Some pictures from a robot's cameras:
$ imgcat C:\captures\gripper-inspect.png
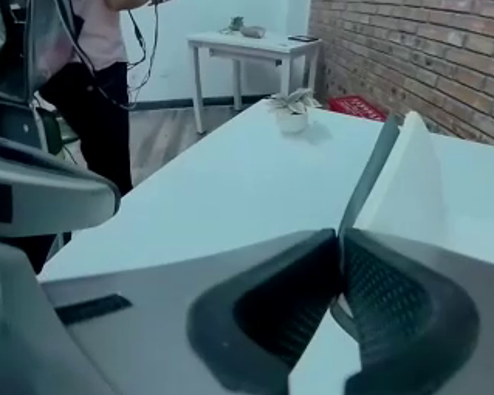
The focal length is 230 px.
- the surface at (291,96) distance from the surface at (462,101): 617 millimeters
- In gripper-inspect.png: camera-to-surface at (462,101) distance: 478 millimeters
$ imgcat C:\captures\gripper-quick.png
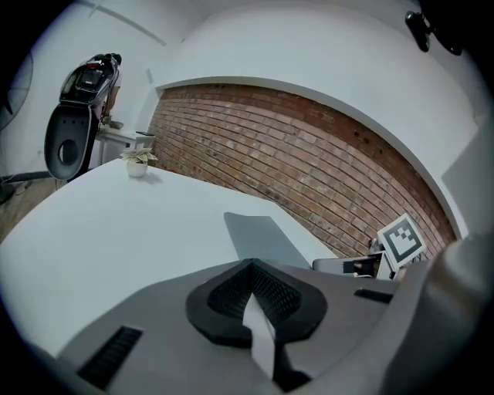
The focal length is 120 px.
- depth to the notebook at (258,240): 273 millimeters
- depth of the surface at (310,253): 313 millimeters
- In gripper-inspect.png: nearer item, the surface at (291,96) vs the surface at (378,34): the surface at (291,96)
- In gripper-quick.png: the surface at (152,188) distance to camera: 251 millimeters
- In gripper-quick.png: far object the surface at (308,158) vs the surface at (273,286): the surface at (308,158)
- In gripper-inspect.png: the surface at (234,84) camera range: 2061 millimeters
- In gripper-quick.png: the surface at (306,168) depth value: 631 millimeters
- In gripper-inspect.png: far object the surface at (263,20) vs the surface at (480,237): the surface at (263,20)
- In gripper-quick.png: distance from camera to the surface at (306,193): 645 millimeters
